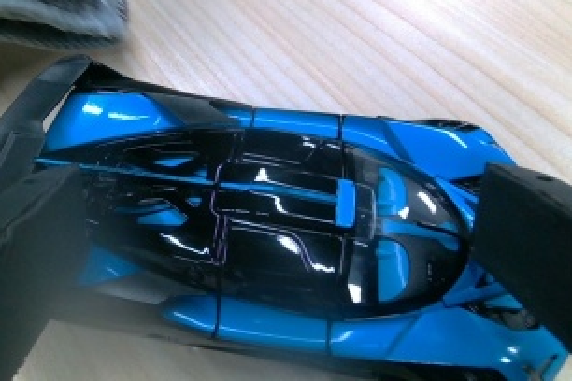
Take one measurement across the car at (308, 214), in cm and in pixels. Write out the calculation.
Real size ≈ 6.2 cm
Opposite edges: (287, 350), (324, 113)
Size in pixels = √((324 − 287)² + (350 − 113)²) = 240 px
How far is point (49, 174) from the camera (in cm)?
7.6
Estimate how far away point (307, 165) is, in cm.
9.6
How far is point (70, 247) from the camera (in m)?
0.076
